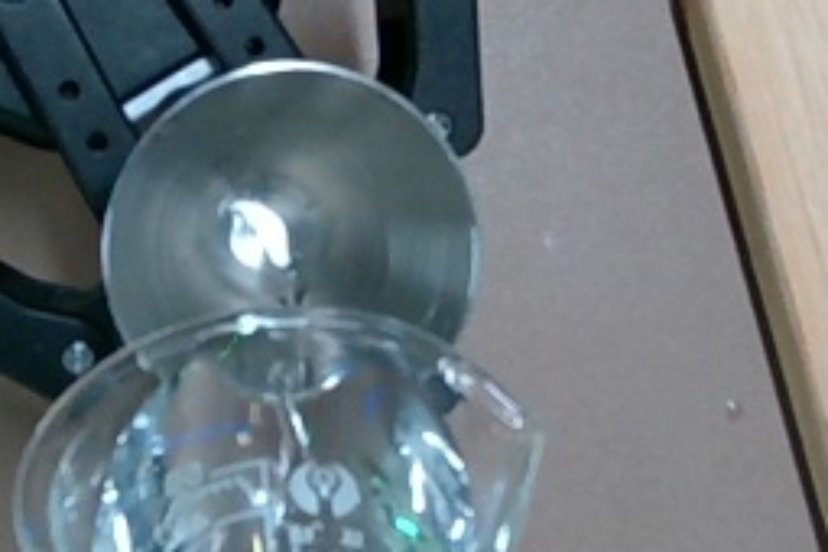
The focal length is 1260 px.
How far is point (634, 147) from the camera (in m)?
0.293
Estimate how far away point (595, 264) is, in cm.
29.0
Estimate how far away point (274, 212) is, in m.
0.164
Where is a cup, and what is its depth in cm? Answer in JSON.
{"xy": [274, 501], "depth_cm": 13.6}
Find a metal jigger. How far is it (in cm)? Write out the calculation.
Pixel: (297, 189)
Edge pixels: (112, 199), (469, 199)
Size in pixels = 469 - 112 = 357 px
Real size ~ 4.5 cm
Depth = focal length * real size / size in pixels = 1260 * 4.5 / 357 = 15.9 cm
